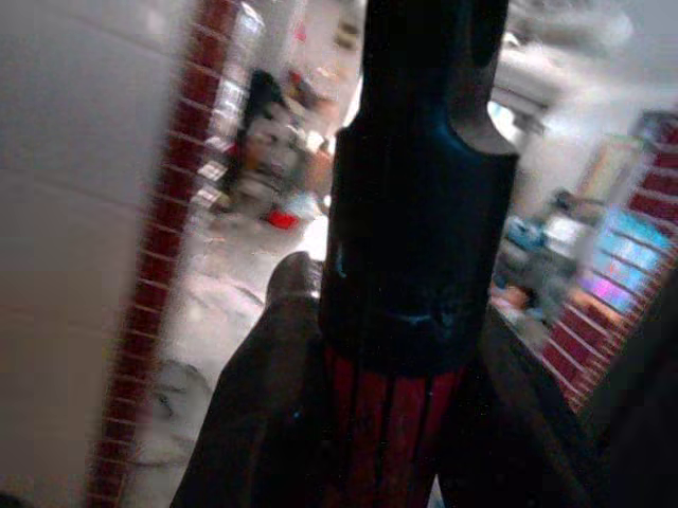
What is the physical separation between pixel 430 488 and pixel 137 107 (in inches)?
24.80

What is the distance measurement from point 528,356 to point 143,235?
0.670 m

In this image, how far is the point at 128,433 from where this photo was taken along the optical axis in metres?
0.791

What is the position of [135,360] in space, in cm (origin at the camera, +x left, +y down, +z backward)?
(35.0, 18.5, -73.1)

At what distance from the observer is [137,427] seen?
78.7 cm

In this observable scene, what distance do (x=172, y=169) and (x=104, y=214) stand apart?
126 mm

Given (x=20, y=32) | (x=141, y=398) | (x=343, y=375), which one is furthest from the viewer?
(x=141, y=398)

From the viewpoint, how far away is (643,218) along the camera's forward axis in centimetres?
89.8

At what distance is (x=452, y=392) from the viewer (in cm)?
6.1

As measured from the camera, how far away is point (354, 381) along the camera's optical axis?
0.060 m

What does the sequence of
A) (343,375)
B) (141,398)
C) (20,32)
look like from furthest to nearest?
1. (141,398)
2. (20,32)
3. (343,375)

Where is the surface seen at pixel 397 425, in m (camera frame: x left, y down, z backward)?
(-0.008, 0.025, -0.061)

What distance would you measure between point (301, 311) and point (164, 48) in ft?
1.963

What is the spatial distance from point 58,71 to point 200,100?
182mm

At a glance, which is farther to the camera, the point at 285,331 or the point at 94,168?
the point at 94,168

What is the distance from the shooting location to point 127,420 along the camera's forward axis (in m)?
0.779

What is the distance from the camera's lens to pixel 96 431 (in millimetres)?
783

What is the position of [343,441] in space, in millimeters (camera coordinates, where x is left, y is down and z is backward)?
(0, 29, -65)

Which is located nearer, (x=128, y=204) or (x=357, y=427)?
(x=357, y=427)

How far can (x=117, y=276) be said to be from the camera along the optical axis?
0.672 metres

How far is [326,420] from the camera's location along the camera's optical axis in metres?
0.061

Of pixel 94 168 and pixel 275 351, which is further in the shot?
pixel 94 168

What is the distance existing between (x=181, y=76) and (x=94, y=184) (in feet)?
0.664
